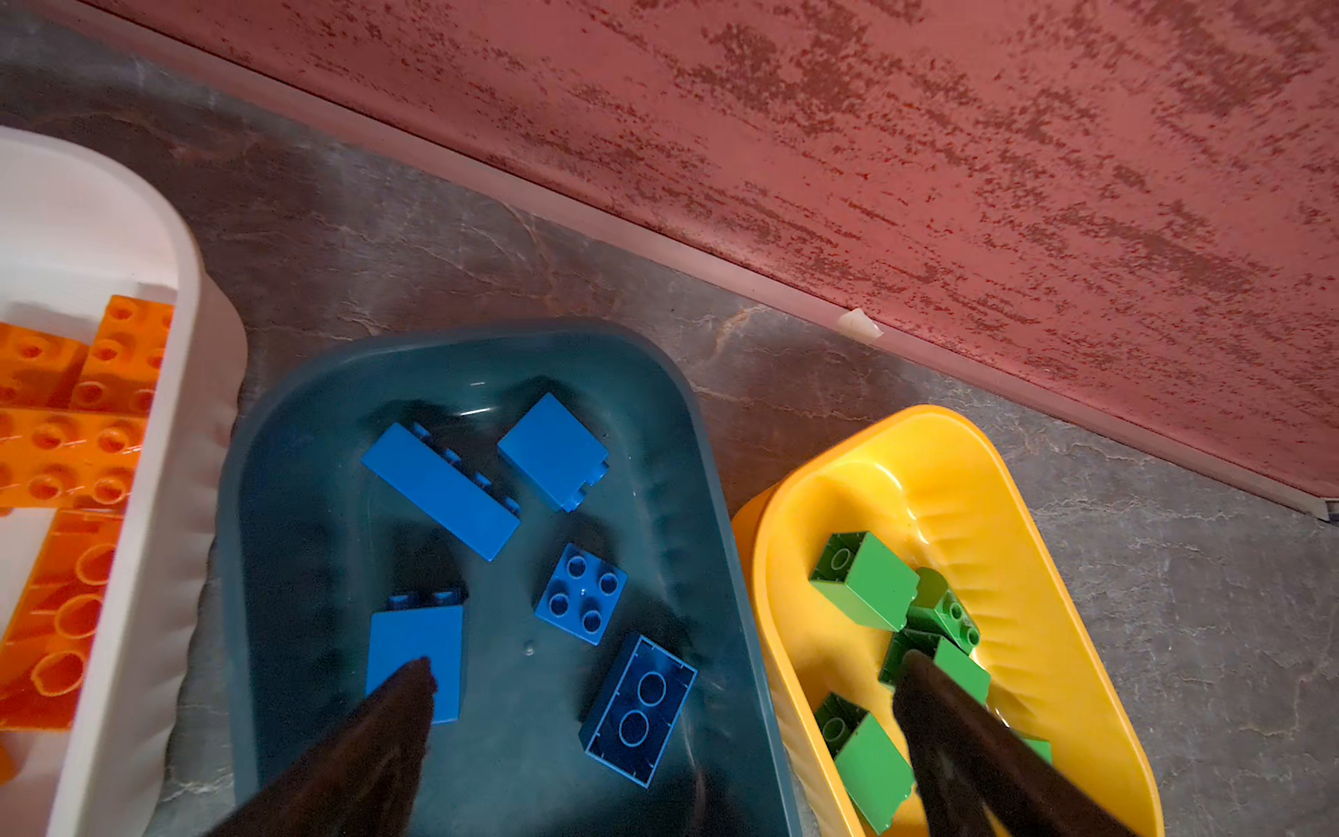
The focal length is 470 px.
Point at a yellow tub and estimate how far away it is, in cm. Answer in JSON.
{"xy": [913, 480], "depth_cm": 28.9}
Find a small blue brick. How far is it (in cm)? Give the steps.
Pixel: (644, 692)
Edge pixels: (601, 691), (673, 726)
Size in the image = √((673 - 601)² + (726 - 691)²) = 80 px
Real size ≈ 3.5 cm
Distance = focal length · real size / size in the image = 470 · 3.5 / 80 = 20.6 cm
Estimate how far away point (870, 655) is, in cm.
26.8
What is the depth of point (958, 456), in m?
0.259
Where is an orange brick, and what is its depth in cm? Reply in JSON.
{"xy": [118, 379], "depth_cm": 18.1}
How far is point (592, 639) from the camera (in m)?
0.208
